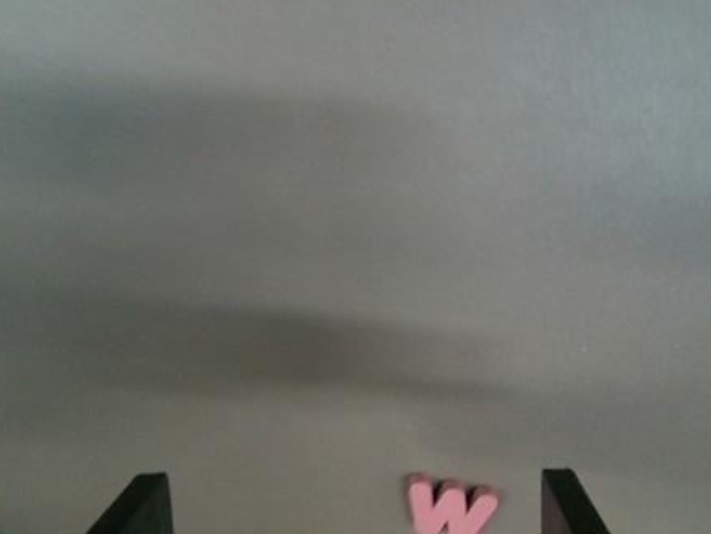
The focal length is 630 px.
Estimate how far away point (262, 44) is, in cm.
22.2
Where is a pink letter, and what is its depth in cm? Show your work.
Location: (452, 512)
Edge pixels: (409, 502), (487, 518)
Span in pixels = √((487 − 409)² + (518 − 502)²) = 80 px
True span ≈ 3.2 cm
Depth = focal length × true span / span in pixels = 630 × 3.2 / 80 = 25.2 cm
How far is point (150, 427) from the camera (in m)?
0.251
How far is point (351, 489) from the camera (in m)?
0.256
